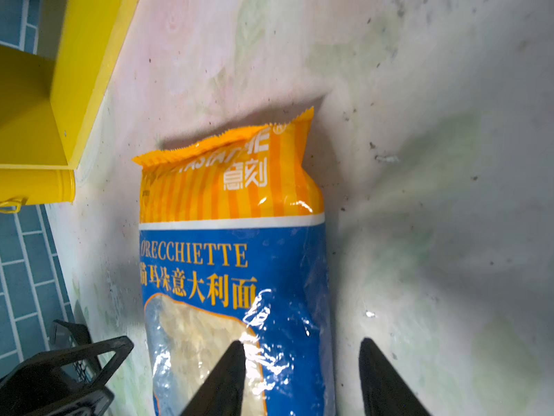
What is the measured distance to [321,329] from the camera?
0.115 meters

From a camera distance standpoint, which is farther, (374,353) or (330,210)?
(330,210)

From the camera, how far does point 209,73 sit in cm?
18.7

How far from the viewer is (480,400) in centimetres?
9.5

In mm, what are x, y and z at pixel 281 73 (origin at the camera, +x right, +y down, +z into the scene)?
(4, -76, 145)

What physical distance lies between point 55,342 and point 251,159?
0.711 metres

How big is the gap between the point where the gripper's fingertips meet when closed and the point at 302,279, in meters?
0.029

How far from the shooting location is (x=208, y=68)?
0.188 m

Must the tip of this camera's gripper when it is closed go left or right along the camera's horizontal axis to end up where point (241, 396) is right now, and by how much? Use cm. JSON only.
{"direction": "left", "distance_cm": 2.1}

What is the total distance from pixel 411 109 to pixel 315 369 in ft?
0.408

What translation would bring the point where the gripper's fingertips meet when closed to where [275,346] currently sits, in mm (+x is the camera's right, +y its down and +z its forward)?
(-8, 11, 24)

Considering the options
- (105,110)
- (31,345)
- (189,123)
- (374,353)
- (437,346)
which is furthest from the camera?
(31,345)

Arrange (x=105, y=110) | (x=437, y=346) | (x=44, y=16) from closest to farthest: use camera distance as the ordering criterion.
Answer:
(x=437, y=346), (x=105, y=110), (x=44, y=16)

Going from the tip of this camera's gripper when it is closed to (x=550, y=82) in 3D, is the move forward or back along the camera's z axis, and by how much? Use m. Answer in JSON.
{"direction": "back", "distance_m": 0.018}

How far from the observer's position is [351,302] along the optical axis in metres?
0.131

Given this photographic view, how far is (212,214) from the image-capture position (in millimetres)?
136

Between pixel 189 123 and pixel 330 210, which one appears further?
pixel 189 123

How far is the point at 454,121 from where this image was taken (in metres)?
0.093

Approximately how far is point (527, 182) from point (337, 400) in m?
0.150

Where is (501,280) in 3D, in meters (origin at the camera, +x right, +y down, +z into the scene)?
(0.092, 0.028, 0.087)

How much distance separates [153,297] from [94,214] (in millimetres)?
304

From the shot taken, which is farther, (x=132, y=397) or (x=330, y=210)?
(x=132, y=397)

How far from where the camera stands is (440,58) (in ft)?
0.309

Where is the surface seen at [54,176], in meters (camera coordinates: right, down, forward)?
(-0.358, -0.047, 0.419)

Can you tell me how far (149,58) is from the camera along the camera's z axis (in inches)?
9.47

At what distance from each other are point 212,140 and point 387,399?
0.149 m

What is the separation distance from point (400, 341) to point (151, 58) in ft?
0.966
